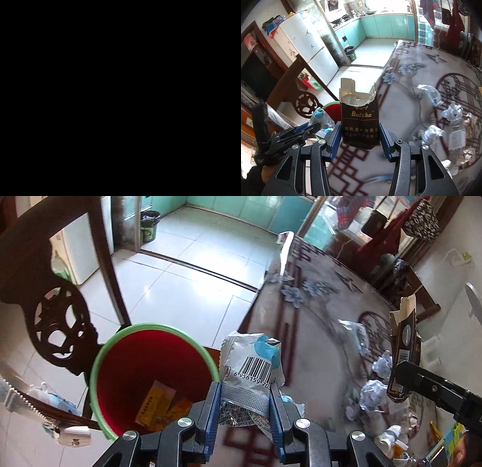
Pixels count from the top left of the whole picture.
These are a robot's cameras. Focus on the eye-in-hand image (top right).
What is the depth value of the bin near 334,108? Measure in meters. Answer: roughly 0.51 meters
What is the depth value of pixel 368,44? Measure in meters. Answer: roughly 2.16 meters
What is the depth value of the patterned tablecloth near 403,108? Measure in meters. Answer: roughly 0.28 meters
